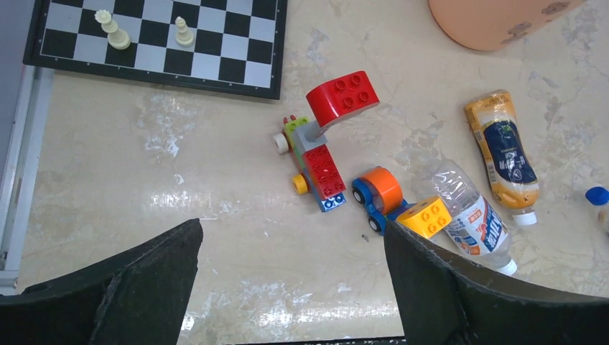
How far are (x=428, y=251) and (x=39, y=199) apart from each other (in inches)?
17.85

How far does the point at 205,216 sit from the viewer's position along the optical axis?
16.14 inches

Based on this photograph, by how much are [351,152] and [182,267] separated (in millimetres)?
377

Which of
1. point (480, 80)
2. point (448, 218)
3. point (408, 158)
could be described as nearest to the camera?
point (448, 218)

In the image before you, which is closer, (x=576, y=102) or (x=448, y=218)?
(x=448, y=218)

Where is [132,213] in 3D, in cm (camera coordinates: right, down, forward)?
(-22.6, 4.9, 39.1)

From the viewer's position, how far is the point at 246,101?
1.457 feet

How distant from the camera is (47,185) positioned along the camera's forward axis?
37.3 cm

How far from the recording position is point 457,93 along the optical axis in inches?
20.95

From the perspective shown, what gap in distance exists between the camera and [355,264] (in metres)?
0.447

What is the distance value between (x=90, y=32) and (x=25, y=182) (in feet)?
0.665

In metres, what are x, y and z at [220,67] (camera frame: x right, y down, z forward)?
(-0.123, -0.148, 0.422)

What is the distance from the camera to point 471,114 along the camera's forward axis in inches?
19.86

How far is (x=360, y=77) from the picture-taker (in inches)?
10.59

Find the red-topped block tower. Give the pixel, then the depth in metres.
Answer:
(323, 144), 0.387 metres

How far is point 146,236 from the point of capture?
39.1cm

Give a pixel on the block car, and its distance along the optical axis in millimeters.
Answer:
(391,201), 420 millimeters

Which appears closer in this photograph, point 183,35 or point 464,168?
point 183,35

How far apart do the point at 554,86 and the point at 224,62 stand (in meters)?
0.610
